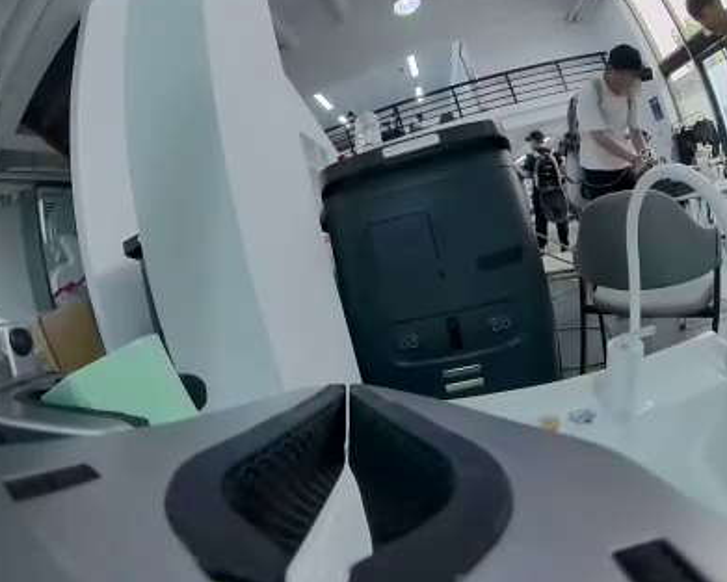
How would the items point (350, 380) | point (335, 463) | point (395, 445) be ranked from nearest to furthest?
point (395, 445) < point (335, 463) < point (350, 380)

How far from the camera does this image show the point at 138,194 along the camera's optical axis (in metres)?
0.330

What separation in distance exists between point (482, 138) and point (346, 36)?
5685 millimetres

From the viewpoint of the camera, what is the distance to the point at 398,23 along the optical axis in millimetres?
3893

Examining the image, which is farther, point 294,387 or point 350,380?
point 350,380

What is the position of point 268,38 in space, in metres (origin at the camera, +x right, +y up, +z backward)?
(-0.188, 0.501, -0.404)

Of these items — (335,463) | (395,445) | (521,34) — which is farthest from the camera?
(521,34)

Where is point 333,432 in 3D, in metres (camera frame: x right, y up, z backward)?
(-0.010, -0.052, -0.100)

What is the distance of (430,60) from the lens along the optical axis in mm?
4664

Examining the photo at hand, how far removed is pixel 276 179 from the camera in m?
0.385

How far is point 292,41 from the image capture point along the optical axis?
3888 millimetres

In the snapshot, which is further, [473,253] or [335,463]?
[473,253]

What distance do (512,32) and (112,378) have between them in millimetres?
7208

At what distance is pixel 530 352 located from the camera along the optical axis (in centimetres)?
66.7

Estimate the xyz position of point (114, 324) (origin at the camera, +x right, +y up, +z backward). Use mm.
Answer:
(-947, -165, -863)

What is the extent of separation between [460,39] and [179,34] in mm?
6615

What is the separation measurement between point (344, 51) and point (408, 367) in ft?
20.080

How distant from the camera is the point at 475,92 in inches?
187.40

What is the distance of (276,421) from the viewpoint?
0.081 meters

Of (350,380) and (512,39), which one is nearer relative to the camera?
(350,380)

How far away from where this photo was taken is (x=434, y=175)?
24.00 inches

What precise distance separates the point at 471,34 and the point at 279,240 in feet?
22.090

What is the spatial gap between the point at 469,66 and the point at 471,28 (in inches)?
33.46
